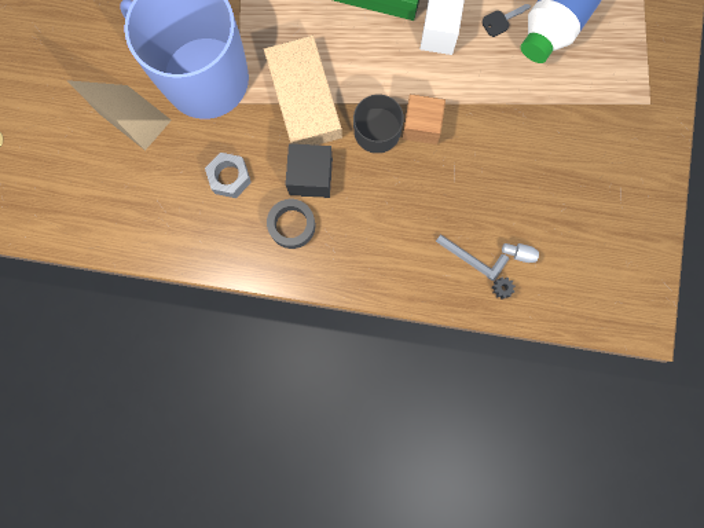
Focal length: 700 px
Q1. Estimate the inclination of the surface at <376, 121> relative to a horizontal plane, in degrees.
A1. 0

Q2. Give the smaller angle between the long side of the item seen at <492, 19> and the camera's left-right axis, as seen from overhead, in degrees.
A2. 28

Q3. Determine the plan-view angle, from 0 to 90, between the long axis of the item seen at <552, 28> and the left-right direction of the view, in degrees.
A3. 55

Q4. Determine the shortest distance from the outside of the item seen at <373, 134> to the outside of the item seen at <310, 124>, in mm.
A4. 13

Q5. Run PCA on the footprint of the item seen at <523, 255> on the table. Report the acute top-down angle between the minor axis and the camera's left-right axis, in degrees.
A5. 73

